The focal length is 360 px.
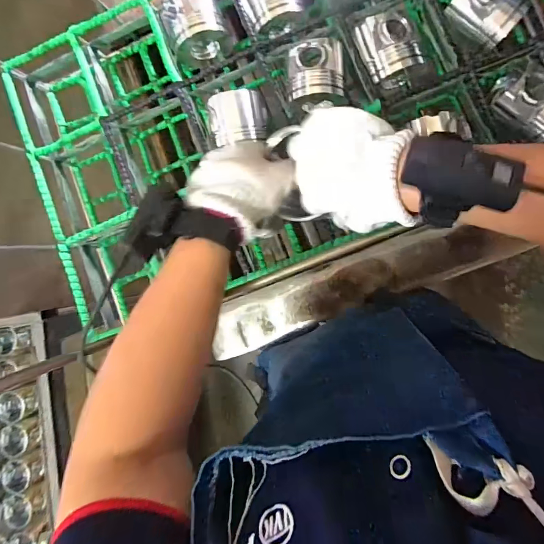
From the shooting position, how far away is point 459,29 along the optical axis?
46.2 centimetres

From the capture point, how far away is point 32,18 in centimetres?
175.8

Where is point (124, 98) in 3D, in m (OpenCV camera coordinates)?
(-0.266, -0.322, 0.646)

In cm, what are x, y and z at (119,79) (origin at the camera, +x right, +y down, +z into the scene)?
(-27.7, -35.8, 64.7)

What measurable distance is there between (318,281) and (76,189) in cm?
46.2

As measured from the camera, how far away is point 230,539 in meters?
0.233

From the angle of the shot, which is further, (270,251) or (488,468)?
(270,251)

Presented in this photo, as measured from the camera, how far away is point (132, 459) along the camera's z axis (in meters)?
0.294

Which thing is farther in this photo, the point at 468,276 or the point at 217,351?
the point at 217,351

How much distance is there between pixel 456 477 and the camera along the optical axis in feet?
0.617

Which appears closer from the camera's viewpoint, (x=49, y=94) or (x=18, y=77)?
(x=18, y=77)

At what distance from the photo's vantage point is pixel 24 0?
1678 millimetres

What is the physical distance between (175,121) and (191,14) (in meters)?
0.174

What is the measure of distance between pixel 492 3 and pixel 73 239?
0.708 meters

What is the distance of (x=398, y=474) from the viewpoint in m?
0.207

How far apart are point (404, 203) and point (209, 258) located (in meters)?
0.163

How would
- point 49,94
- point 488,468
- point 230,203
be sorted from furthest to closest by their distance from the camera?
point 49,94
point 230,203
point 488,468

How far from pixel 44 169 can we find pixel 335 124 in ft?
1.751

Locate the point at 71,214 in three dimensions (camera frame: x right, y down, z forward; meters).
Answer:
(-0.336, -0.107, 0.642)

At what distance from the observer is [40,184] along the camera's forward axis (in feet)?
1.953

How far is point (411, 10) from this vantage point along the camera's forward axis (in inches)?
20.38

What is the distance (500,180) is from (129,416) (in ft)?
0.948

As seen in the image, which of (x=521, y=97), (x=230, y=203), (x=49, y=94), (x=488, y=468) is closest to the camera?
(x=488, y=468)
